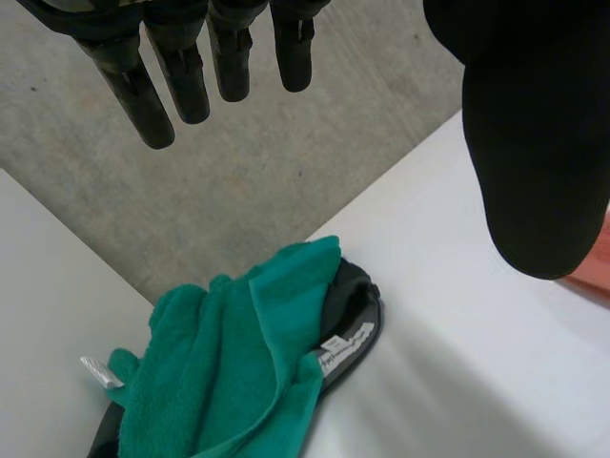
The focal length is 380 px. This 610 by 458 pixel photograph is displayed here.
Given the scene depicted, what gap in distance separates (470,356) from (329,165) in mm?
473

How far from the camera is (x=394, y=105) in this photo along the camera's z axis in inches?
26.44

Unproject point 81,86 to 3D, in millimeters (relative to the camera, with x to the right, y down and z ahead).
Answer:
(-351, -228, 580)

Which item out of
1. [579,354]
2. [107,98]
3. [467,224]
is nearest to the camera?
[579,354]

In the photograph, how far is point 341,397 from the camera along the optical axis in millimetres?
311

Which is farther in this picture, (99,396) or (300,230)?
(300,230)

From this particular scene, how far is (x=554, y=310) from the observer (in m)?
0.246

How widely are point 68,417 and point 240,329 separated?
192 millimetres

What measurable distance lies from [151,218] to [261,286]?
1.027 ft

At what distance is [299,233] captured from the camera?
0.702 metres

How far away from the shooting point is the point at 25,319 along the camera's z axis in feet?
1.370

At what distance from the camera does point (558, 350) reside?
22.4cm

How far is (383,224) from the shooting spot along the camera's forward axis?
0.518 meters

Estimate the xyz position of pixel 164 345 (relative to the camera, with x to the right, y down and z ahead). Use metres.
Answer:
(-0.143, 0.115, 0.376)

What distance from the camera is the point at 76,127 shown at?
1.945 feet

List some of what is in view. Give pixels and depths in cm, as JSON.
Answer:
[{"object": "crumpled green towel", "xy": [230, 363], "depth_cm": 35.7}, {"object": "white table", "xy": [477, 383], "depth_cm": 24.2}, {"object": "dark grey garment", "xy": [355, 305], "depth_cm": 37.0}, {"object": "white label", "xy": [345, 346], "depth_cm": 34.1}]

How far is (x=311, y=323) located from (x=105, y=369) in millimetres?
233

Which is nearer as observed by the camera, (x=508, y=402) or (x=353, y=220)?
(x=508, y=402)
